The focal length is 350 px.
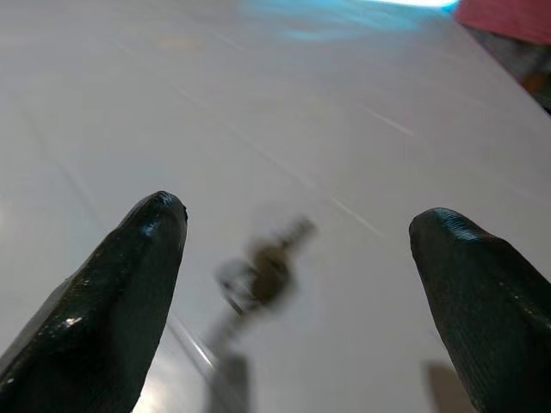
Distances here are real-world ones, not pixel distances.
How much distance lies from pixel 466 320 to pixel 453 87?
0.37m

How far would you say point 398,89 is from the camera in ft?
1.16

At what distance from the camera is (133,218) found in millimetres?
81

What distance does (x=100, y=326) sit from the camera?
57mm

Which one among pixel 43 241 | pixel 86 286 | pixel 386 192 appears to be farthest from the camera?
pixel 386 192

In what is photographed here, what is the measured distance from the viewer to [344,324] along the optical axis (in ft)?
0.48

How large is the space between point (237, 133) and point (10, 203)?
145 mm

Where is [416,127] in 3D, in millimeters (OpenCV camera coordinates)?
(120, -66, 293)

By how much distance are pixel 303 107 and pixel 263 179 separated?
110 mm

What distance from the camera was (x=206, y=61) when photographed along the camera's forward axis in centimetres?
36.3

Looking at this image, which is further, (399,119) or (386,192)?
(399,119)

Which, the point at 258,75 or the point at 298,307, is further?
the point at 258,75

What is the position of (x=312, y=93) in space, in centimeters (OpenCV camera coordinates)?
(3.5, -10.6, 32.5)

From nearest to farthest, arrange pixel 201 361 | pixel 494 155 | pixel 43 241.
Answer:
pixel 201 361 < pixel 43 241 < pixel 494 155

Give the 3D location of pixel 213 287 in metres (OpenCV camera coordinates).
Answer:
(-0.028, 0.037, 0.157)

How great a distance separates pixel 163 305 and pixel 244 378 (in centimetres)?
6.4

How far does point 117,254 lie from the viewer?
2.69 inches

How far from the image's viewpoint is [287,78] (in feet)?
1.14

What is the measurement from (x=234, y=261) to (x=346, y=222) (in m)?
0.07

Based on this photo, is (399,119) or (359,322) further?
(399,119)

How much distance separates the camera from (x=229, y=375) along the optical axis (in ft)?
0.43

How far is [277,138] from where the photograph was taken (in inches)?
10.20

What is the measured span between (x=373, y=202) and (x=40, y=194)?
19.2cm
